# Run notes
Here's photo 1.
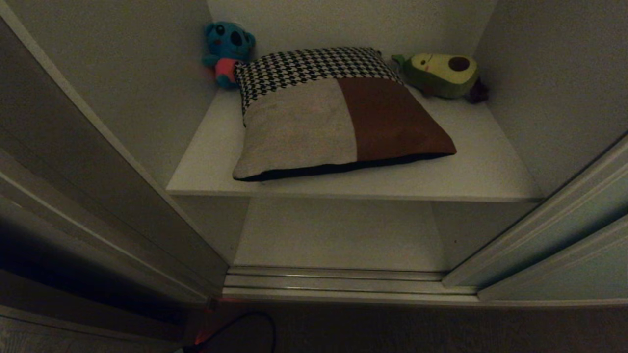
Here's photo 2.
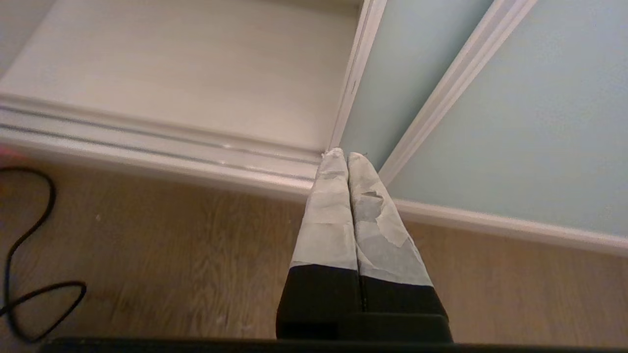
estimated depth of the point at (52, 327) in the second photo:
55.7 centimetres
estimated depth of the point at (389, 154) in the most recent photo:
58.4 centimetres
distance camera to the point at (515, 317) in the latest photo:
73.7 centimetres
